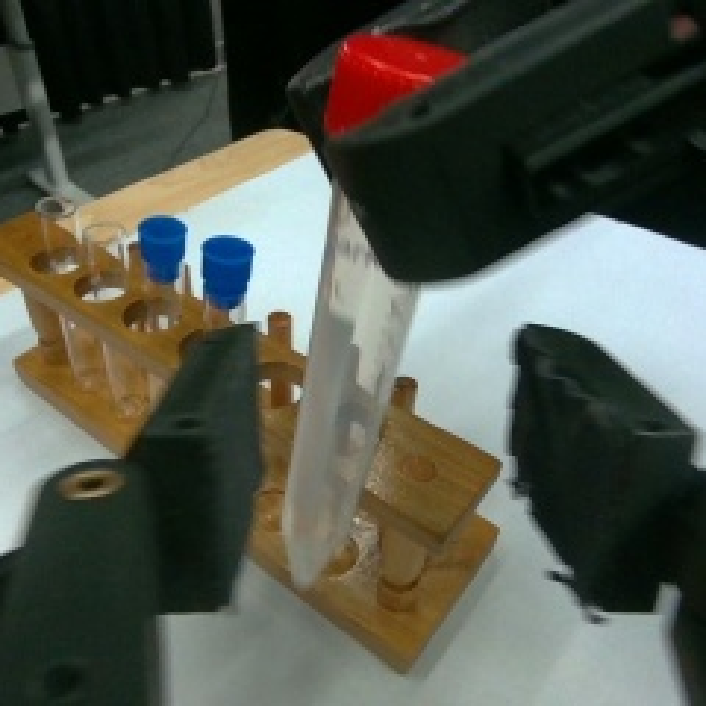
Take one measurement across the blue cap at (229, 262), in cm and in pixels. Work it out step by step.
Physical size ≈ 2.2 cm
Edge pixels: (229, 236), (229, 307)
Size in pixels = 307 − 236 = 71 px
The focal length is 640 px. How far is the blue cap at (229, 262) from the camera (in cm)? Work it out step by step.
Depth = focal length × physical size / size in pixels = 640 × 2.2 / 71 = 19.8 cm
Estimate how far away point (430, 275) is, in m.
0.082
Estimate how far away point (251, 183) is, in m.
0.509
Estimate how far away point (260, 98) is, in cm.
144.5
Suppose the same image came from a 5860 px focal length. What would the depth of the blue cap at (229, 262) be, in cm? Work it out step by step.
Depth = focal length × physical size / size in pixels = 5860 × 2.2 / 71 = 181.6 cm
